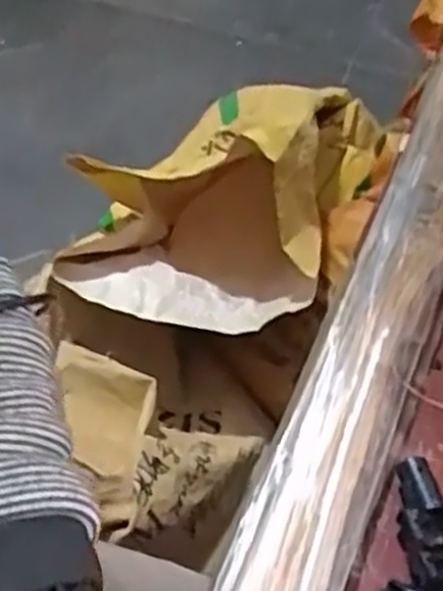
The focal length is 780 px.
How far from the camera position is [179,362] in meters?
0.972

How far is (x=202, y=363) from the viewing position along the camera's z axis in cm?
96.6

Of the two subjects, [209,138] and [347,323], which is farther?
[209,138]

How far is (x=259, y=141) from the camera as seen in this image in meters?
0.770

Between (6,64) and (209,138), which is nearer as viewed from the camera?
(209,138)

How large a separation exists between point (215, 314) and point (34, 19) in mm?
1035

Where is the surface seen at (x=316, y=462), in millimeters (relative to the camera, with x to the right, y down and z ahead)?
(39, 69, 322)

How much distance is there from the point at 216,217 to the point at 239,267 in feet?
0.277

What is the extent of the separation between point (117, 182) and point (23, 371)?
63.4 centimetres

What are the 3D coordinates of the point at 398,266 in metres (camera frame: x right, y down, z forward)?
(0.083, -0.013, 0.381)

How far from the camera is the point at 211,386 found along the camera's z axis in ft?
3.128

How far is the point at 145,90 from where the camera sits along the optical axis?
1.553m

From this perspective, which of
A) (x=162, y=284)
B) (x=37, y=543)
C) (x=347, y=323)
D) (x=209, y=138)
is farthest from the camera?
(x=209, y=138)

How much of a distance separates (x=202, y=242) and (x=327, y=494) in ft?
2.374

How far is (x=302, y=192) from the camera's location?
2.834 feet

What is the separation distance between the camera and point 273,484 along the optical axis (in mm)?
315

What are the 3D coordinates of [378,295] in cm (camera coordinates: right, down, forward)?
(7.2, 0.1, 37.4)

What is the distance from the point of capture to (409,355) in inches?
13.99

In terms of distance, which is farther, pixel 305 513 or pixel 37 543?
pixel 305 513

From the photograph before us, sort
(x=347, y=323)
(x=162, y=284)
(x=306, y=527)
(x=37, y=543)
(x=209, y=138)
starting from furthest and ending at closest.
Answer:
(x=209, y=138) → (x=162, y=284) → (x=347, y=323) → (x=306, y=527) → (x=37, y=543)

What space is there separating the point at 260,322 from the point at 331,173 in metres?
0.380

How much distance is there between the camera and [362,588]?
12.30 inches
